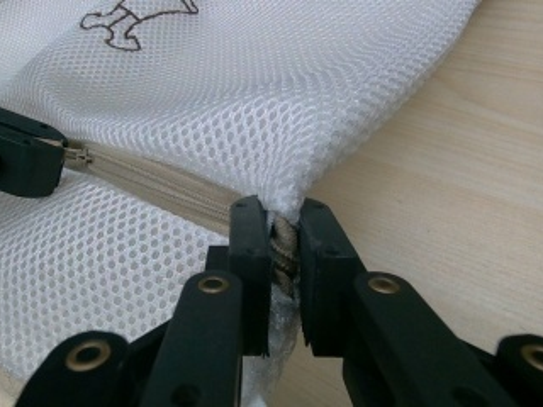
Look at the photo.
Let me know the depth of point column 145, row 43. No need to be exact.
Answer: Looks like 221 mm.
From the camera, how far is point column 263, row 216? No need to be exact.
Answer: 93 mm from the camera.
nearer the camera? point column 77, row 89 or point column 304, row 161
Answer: That's point column 304, row 161.
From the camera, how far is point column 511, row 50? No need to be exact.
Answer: Looks like 213 mm.
